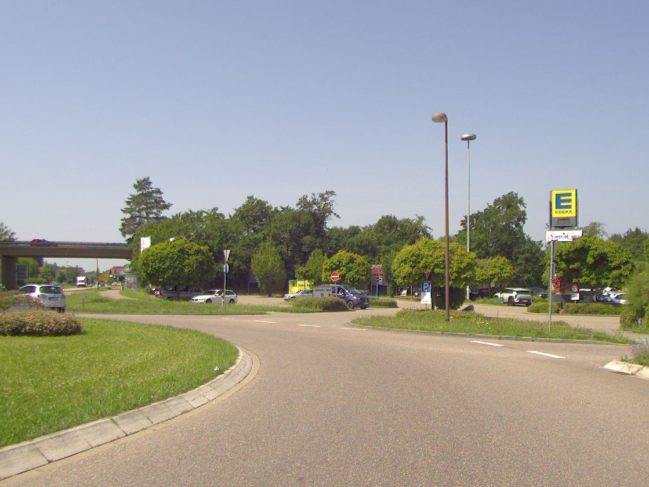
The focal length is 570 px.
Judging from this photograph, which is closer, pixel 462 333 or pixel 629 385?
pixel 629 385

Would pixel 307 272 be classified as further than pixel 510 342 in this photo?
Yes

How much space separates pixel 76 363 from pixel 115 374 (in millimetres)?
1107

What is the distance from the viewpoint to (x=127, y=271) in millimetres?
77170

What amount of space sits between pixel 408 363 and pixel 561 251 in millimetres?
32590

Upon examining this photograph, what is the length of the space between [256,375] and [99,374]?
2382mm

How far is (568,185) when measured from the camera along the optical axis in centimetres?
4193

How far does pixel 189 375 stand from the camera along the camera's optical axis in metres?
7.97

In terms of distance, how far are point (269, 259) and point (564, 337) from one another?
58.3 meters

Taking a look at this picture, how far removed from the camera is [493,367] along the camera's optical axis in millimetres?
10360

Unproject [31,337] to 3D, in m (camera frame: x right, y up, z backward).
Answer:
(-6.09, -1.86, -11.45)

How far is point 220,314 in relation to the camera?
2771cm

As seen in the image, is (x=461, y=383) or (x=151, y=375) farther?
(x=461, y=383)

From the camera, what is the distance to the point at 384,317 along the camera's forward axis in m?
22.9

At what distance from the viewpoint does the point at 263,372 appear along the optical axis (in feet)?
30.6

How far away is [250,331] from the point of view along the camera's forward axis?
17756 millimetres

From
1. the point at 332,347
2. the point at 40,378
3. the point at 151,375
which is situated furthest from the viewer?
the point at 332,347

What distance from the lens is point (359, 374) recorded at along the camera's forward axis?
928 cm

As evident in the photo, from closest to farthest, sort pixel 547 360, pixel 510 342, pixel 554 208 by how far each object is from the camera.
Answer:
pixel 547 360 → pixel 510 342 → pixel 554 208

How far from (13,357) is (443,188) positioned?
18751 millimetres

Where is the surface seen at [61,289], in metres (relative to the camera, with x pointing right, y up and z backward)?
(-14.20, -2.38, -29.95)

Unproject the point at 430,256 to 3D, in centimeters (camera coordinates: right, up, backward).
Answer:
(578, -71, -3190)

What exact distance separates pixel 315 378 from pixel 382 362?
232 centimetres
